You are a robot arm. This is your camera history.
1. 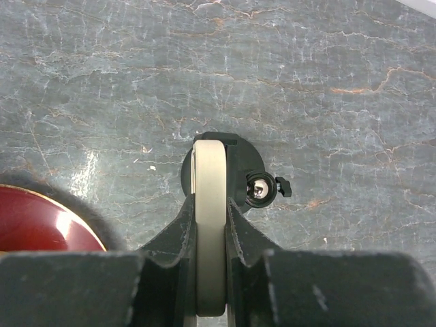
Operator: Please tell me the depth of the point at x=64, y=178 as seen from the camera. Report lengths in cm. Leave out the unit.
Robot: 33.1
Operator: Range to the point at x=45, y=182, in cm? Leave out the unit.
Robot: 32.7
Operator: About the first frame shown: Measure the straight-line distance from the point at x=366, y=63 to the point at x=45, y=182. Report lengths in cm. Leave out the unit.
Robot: 47.3
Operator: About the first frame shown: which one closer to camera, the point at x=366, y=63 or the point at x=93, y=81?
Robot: point at x=93, y=81
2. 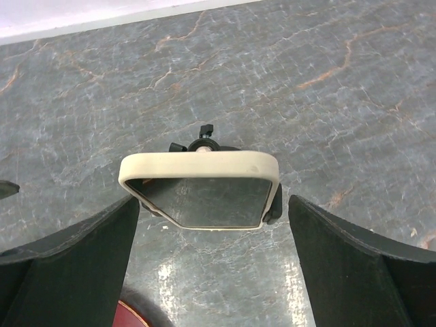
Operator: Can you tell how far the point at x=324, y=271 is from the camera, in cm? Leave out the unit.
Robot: 10.0
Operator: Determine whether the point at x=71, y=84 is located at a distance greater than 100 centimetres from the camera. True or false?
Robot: False.
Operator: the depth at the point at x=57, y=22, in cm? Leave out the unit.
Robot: 48.0
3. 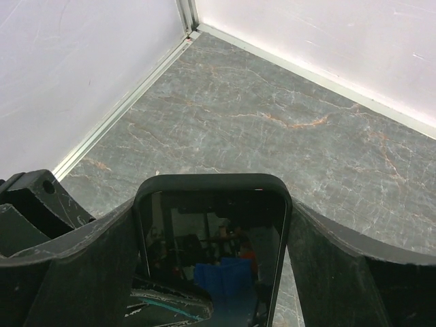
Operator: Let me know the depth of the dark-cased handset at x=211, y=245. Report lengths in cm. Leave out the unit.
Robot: 13.9
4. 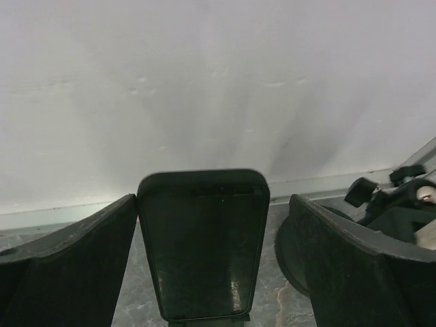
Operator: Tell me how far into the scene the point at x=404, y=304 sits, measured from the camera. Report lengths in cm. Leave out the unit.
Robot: 6.1
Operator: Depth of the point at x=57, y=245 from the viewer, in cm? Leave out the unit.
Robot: 8.1
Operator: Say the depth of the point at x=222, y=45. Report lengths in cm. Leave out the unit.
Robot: 18.5
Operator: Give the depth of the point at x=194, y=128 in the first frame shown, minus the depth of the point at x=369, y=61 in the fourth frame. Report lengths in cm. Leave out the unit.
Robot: 13.9
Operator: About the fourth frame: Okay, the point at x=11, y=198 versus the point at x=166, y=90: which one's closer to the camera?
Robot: point at x=166, y=90
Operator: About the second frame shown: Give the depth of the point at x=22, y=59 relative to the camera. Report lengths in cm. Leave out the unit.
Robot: 47.1
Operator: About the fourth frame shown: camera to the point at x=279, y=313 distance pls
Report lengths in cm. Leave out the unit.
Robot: 28.7
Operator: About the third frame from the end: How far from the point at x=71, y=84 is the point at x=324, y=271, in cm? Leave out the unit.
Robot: 47.8
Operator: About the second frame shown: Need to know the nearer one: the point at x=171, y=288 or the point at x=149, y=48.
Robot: point at x=171, y=288
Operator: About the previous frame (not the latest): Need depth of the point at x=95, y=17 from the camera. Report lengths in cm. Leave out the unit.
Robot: 47.4
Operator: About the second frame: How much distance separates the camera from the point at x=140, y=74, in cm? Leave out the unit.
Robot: 43.1
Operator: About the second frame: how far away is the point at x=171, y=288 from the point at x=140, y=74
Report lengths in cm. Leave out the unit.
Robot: 32.4
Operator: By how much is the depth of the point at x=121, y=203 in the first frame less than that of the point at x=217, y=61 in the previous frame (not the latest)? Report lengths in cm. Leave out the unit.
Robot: 23.6
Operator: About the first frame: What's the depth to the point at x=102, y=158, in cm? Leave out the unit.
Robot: 33.7
